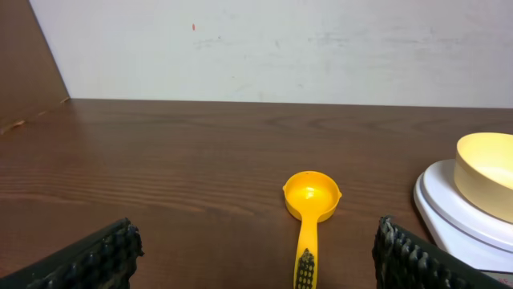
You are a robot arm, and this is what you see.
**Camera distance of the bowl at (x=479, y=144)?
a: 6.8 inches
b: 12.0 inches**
b: 12.0 inches

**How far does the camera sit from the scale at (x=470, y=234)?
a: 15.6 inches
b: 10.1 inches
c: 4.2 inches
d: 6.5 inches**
b: 10.1 inches

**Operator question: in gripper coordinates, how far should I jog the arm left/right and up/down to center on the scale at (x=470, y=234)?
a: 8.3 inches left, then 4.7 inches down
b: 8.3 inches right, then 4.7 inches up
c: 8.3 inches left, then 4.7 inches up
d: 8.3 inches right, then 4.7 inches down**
d: 8.3 inches right, then 4.7 inches down

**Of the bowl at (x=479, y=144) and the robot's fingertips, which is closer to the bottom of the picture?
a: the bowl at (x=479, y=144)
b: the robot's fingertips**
b: the robot's fingertips

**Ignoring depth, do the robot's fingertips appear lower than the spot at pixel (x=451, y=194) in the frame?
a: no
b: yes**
b: yes

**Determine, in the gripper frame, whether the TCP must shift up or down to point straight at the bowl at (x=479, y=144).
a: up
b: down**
b: down

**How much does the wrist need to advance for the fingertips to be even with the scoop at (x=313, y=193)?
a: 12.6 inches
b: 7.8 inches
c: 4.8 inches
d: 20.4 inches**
b: 7.8 inches

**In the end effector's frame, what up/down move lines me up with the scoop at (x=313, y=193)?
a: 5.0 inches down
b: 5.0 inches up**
a: 5.0 inches down

